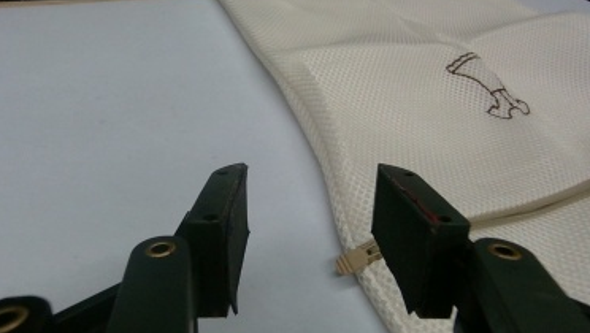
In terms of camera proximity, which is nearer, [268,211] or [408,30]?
[268,211]

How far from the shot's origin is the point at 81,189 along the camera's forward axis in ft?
0.612

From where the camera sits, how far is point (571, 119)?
317mm

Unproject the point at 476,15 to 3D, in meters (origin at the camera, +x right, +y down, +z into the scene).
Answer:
(0.228, -0.191, 0.445)

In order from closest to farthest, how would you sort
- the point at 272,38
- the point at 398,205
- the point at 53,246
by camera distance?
the point at 398,205 < the point at 53,246 < the point at 272,38

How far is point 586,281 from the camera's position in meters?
0.200

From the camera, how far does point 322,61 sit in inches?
11.00

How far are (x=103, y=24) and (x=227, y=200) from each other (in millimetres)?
298

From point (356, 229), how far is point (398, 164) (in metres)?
0.068

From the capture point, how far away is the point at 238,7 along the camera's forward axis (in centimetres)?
34.9

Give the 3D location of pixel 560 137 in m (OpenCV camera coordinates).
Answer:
(0.218, -0.024, 0.292)

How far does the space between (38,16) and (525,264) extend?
1.250 ft

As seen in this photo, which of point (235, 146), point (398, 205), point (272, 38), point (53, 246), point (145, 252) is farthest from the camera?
point (272, 38)

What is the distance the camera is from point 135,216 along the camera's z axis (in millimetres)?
181

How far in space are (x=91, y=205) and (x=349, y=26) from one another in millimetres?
301

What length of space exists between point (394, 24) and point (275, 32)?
0.138 metres

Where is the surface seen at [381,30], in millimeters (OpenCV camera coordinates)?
(90, -142, 366)

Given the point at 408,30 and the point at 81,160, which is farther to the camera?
the point at 408,30

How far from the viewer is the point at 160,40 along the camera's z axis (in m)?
0.296

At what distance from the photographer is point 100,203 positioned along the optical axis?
0.183 metres

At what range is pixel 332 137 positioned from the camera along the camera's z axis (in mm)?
229

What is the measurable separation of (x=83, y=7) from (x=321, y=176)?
0.923 ft
